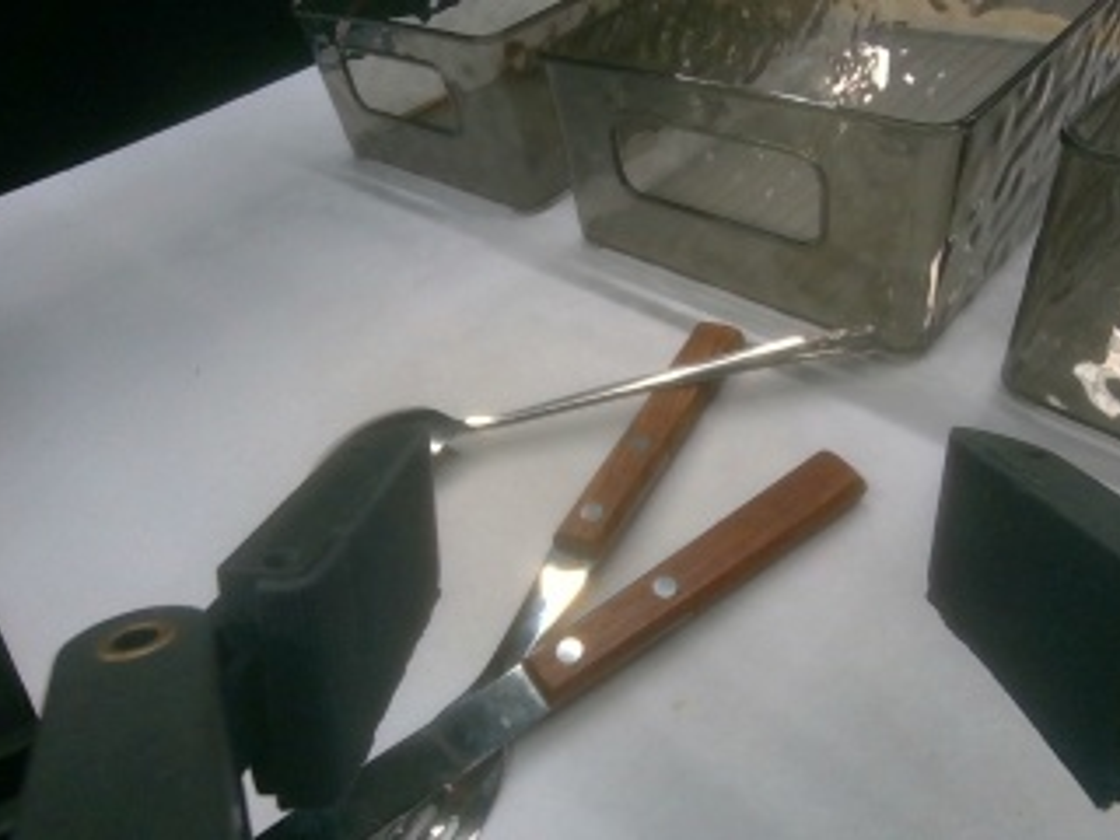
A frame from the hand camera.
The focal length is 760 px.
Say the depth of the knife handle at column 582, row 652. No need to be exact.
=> 7 in
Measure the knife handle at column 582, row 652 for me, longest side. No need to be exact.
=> 4 in
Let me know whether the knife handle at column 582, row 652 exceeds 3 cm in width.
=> no
